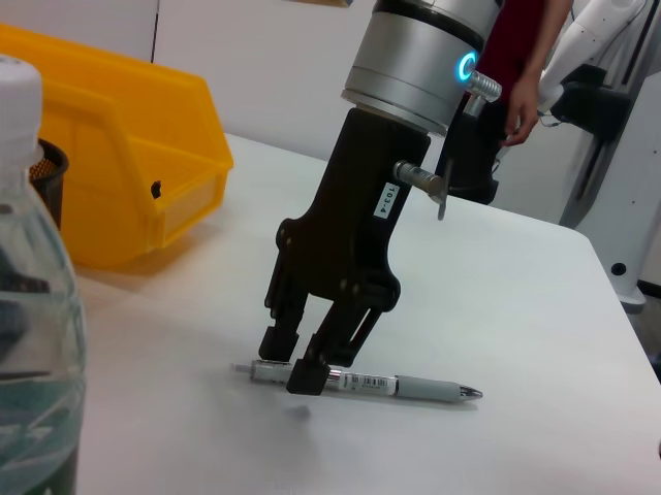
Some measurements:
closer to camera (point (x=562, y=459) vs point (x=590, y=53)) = point (x=562, y=459)
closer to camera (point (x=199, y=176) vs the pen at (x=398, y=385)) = pen at (x=398, y=385)
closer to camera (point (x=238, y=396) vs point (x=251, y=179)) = point (x=238, y=396)
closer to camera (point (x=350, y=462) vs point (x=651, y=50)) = point (x=350, y=462)
